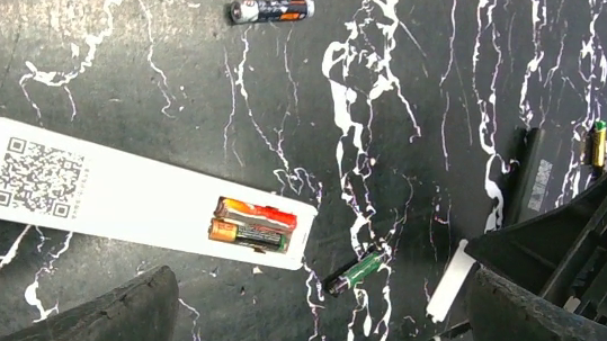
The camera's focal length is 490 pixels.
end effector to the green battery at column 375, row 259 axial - 9.9 cm
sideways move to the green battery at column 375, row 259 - 3.2 cm to the right
